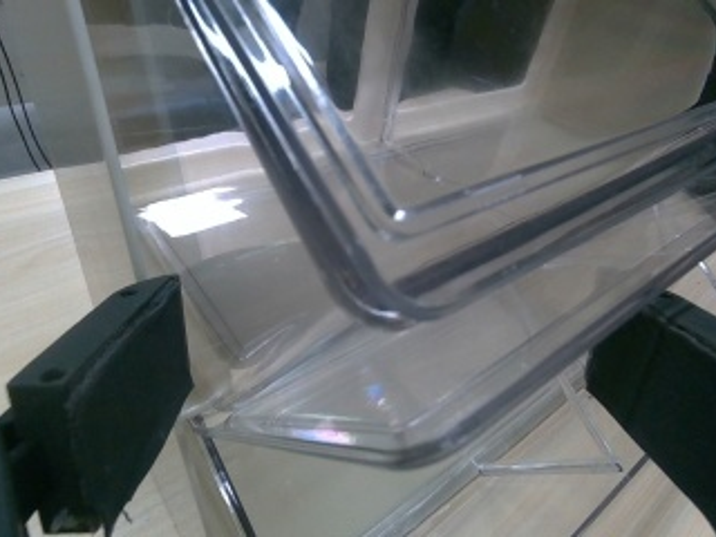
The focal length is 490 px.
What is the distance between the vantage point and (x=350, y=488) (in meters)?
0.23

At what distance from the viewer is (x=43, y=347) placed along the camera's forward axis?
0.26m

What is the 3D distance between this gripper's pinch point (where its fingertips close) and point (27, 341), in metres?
0.24

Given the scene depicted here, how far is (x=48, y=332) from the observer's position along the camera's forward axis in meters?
0.27

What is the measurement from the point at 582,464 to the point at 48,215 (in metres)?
0.38

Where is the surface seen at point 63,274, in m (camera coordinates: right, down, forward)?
(-0.190, 0.004, 0.304)

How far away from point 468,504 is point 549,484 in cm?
4.7

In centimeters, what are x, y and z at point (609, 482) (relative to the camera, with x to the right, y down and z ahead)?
(13.2, 11.3, 25.9)

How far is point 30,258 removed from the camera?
0.31 m

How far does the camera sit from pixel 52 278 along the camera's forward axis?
0.984 ft

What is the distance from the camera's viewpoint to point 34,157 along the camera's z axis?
4.164 ft

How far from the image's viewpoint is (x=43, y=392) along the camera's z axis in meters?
0.06

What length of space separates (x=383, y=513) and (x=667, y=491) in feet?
0.51

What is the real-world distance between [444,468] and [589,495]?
7.6 cm

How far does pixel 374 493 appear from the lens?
0.23 metres

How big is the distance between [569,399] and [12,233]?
1.242 ft

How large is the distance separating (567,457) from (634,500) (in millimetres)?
36

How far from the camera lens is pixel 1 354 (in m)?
0.25

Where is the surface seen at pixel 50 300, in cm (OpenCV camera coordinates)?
(-18.7, 2.0, 28.7)
